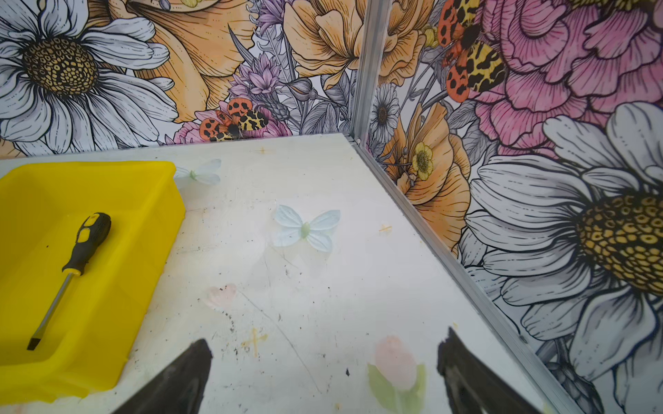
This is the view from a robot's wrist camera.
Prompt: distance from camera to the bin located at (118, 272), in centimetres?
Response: 19.1 centimetres.

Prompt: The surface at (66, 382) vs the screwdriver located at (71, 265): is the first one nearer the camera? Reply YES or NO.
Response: YES.

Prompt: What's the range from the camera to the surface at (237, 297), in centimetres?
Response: 25.6 centimetres.

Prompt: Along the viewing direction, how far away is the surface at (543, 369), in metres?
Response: 0.234 metres.

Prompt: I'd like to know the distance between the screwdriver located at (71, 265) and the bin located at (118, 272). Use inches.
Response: 4.8 inches.

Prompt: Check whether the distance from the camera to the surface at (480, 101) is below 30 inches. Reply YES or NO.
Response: YES.

